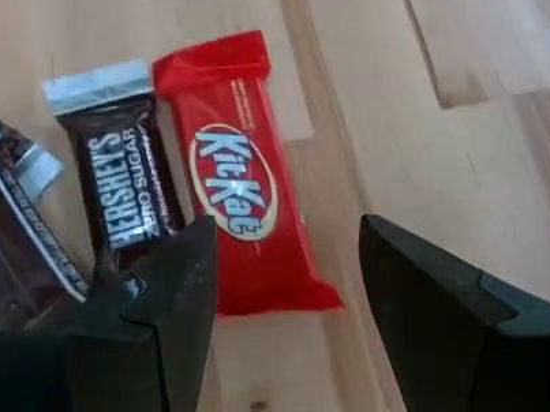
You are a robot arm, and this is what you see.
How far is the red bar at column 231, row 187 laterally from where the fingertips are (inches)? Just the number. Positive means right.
-0.7
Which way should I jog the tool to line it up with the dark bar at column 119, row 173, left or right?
left
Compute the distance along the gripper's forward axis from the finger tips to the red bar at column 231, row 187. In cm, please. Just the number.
2.1
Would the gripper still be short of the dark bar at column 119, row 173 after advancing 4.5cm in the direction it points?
no
